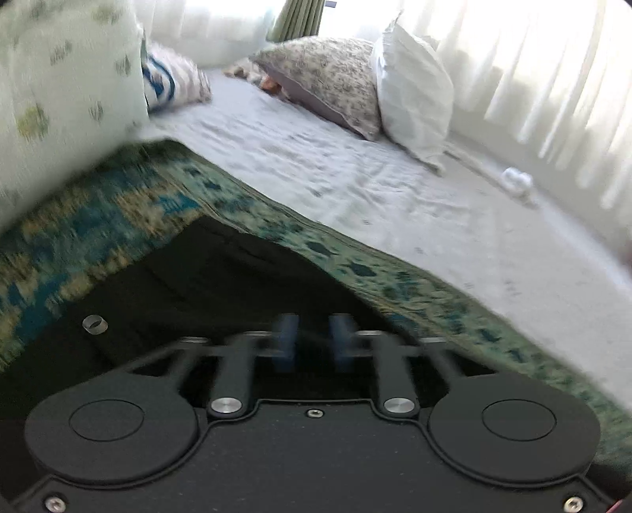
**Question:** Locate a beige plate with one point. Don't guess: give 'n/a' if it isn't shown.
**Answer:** n/a

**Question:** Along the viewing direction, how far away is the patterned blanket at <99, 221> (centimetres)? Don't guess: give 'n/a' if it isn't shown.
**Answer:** about 25.8 cm

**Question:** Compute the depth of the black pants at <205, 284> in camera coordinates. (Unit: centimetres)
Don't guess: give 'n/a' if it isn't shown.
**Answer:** about 23.4 cm

